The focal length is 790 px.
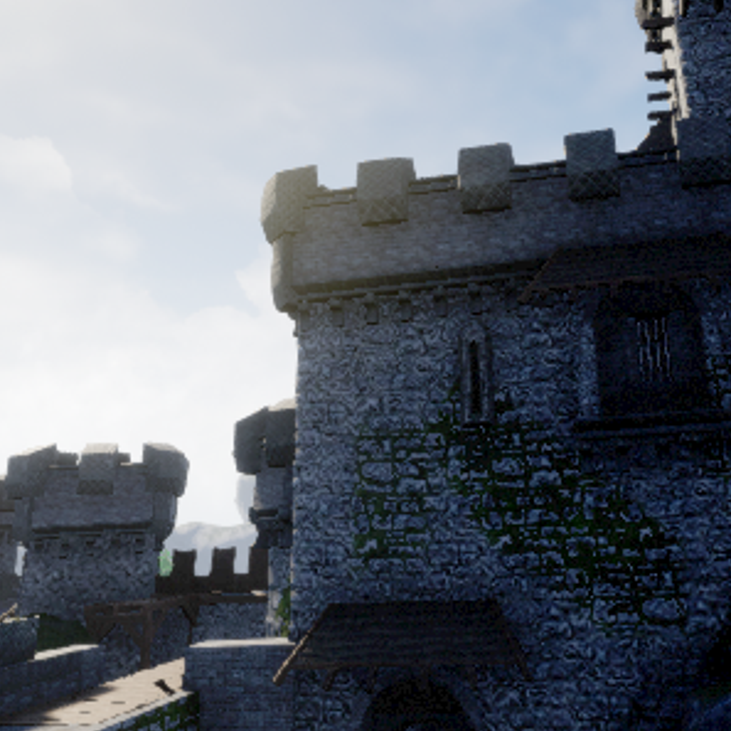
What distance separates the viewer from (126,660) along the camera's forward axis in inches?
1518

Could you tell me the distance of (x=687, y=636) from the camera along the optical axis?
60.0 ft

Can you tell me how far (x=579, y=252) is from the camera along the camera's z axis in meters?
20.1

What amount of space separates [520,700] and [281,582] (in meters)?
10.9

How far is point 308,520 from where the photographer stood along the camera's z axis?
2222cm

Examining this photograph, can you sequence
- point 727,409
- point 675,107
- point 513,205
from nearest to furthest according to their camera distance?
point 727,409, point 513,205, point 675,107

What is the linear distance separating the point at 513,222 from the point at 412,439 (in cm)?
645

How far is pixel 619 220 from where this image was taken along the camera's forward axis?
786 inches

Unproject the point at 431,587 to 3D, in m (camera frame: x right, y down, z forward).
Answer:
(1.82, 5.46, 20.72)

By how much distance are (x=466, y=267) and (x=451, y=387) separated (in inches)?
130

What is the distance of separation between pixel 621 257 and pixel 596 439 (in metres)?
4.72

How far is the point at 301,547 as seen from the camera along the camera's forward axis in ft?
72.9

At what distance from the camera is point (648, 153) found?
20.0 m

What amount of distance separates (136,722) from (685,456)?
14.0 m

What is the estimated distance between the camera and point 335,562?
71.4 ft

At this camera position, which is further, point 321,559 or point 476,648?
point 321,559

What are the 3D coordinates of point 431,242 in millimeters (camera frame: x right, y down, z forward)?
(1906, -3487, 21825)

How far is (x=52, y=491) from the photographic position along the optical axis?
3888 centimetres

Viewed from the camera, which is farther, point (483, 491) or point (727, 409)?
point (483, 491)

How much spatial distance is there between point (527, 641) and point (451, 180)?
1223 centimetres

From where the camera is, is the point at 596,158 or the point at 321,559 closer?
the point at 596,158

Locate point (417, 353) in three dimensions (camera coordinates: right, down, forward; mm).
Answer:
(1509, -410, 21873)

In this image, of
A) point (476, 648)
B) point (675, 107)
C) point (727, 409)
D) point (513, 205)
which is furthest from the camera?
point (675, 107)
